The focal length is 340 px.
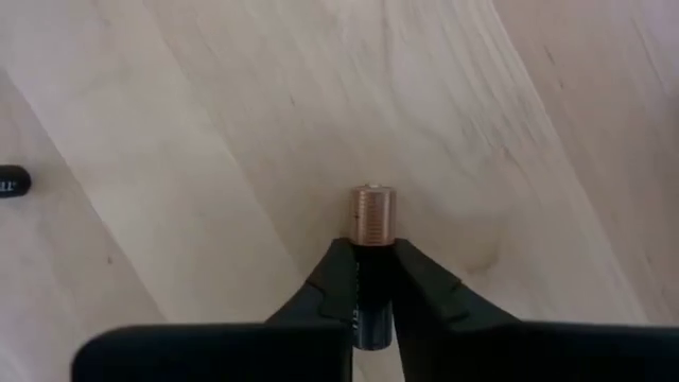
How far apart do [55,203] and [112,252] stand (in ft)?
0.070

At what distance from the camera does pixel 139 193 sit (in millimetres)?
98

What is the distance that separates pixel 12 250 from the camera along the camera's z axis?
9.9 cm

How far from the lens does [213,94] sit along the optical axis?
0.312 ft

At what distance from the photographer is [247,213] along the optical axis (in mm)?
98

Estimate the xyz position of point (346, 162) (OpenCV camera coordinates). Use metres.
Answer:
(0.001, -0.009, 0.097)

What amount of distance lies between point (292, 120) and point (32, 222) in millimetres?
82

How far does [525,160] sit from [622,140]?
2.8 cm

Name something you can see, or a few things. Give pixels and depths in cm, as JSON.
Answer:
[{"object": "copper-topped battery", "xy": [372, 216], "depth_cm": 9.4}]

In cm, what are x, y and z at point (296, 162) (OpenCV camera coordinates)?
(-1.3, -0.9, 9.7)

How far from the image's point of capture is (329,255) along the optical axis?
9.0 centimetres

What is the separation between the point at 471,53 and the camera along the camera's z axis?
94 millimetres

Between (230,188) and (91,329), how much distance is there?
61 millimetres

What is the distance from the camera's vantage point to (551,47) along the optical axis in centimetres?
9.4

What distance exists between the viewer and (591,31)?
0.094 m
